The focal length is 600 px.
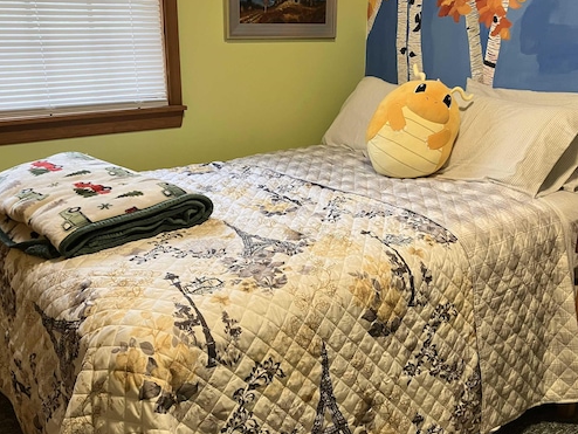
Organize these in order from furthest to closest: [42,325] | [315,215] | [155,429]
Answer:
[315,215]
[42,325]
[155,429]

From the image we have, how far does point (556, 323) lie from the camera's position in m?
1.91

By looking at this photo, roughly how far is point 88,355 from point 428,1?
2236mm

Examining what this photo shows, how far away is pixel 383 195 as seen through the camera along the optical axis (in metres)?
2.05

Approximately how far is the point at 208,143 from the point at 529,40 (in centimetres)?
142

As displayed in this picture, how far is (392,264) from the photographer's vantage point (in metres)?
1.55

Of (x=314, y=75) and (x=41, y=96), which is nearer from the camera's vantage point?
(x=41, y=96)

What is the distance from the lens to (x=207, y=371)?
1223 millimetres

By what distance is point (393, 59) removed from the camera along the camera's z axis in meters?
3.00

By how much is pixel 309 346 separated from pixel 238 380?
196 millimetres

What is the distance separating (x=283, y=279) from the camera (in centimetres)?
142

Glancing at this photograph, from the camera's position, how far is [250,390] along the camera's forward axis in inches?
50.7

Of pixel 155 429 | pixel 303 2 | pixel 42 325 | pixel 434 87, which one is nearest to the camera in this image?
pixel 155 429

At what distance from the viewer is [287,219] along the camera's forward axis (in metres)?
1.81

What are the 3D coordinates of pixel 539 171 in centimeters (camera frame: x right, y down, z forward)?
(85, -15, 205)

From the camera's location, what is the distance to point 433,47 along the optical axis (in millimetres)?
2776

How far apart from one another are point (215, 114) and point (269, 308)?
1.60 metres

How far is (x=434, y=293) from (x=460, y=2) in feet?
5.04

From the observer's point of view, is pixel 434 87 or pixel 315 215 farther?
pixel 434 87

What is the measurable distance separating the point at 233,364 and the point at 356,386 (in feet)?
1.20

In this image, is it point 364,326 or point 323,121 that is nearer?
point 364,326

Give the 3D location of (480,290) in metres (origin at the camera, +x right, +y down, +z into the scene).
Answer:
(0.54, 0.21, 1.71)

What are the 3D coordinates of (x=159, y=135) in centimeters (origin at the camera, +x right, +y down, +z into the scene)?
(-56, -36, 264)
